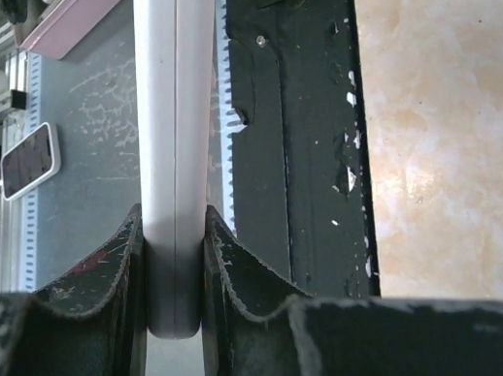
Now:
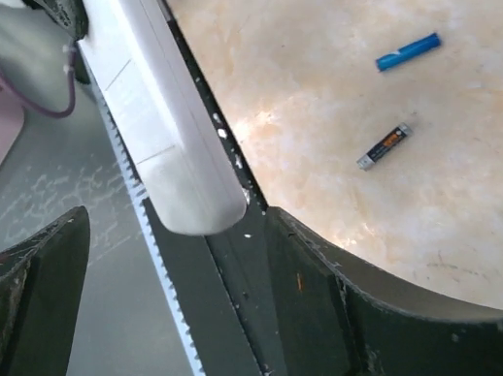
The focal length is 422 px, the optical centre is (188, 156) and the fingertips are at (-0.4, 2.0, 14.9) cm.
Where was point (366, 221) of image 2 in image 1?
[484, 273]
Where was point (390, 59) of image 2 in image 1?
out of view
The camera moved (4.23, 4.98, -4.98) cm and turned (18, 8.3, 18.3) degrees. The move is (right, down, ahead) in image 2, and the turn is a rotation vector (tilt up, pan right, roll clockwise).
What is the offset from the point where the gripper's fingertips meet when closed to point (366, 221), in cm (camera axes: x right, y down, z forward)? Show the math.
In image 1: (484, 273)
Lens distortion: small
Corrected for the turn = (484, 273) rotated by (-18, -8.3, -18.3) degrees = (468, 315)
Disparity in x = 468 - 366 = 102 px
Pixels from centre = 468 - 188 = 280 px
Depth = (focal length * move right - pixels from centre * move ahead) / disparity = (422 * 4.23 - 280 * (-4.98)) / 102 = (1785.06 - (-1394.4)) / 102 = 3179.46 / 102 = 31.2 cm
Right of the camera ~ 13.3 cm
Down from the camera ~ 4.9 cm
Offset = (right, down, depth) - fingertips = (13.3, 4.9, 31.2) - (-0.4, 2.0, 14.9) = (13.7, 2.9, 16.3) cm
Is that point where the fingertips would close? no
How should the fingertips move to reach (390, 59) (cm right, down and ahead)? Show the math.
In image 1: out of view, so can't triangulate
Depth by eye ~ 30.0 cm
Right of the camera = (x - centre x) * depth / focal length = (390 - 188) * 30.0 / 422 = 14.4 cm
Down from the camera = (y - centre y) * depth / focal length = (59 - 156) * 30.0 / 422 = -6.9 cm
Offset = (right, down, depth) - fingertips = (14.4, -6.9, 30.0) - (-0.4, 2.0, 14.9) = (14.8, -8.9, 15.1) cm
Is that point where the fingertips would close? no
